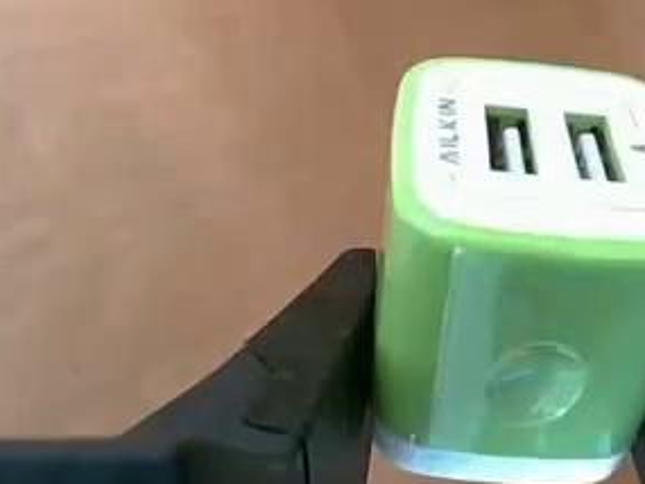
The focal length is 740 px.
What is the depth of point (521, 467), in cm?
8.4
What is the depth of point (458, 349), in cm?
7.2
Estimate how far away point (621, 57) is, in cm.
29.2
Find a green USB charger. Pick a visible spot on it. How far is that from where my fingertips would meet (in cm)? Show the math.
Where the fingertips would meet: at (495, 279), depth ~ 10.9 cm
Green USB charger: at (557, 218), depth ~ 6.7 cm
Forward = object depth - fingertip depth = 6.7 - 10.9 = -4.2 cm
Right of the fingertips ~ 0.2 cm
Down from the fingertips ~ -1.3 cm
Distance = sqrt(forward**2 + right**2 + down**2) = sqrt((-4.2)**2 + 0.2**2 + (-1.3)**2) = 4.4 cm
